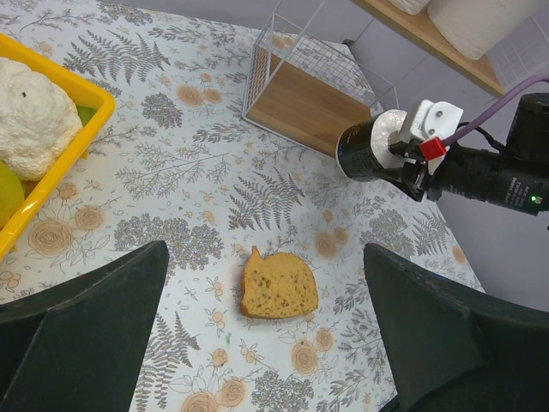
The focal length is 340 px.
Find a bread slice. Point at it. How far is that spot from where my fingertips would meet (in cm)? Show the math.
Where the fingertips would meet: pixel (264, 249), depth ≈ 14.9 cm
Bread slice: pixel (279, 285), depth ≈ 42.6 cm
Ahead = object depth − fingertip depth = 42.6 − 14.9 = 27.7 cm
Right of the fingertips ≈ 1.6 cm
Down from the fingertips ≈ 7.8 cm
Distance = √(ahead² + right² + down²) = √(27.7² + 1.6² + 7.8²) = 28.8 cm
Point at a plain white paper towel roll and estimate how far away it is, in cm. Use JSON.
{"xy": [473, 25], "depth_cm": 43.3}
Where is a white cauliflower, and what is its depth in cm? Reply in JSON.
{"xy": [40, 122], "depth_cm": 30.4}
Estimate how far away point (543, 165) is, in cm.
33.6
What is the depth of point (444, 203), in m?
0.778
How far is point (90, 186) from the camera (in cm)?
38.4
